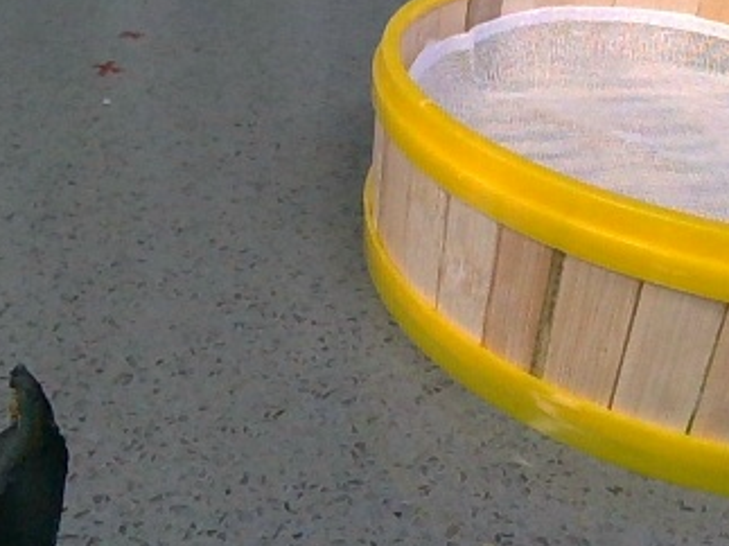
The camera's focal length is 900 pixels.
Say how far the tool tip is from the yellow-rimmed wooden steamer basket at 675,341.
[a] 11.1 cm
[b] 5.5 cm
a

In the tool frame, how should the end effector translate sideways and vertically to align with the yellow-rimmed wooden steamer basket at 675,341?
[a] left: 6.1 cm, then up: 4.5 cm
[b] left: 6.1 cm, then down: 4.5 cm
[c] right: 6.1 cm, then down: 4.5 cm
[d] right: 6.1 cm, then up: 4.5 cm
c

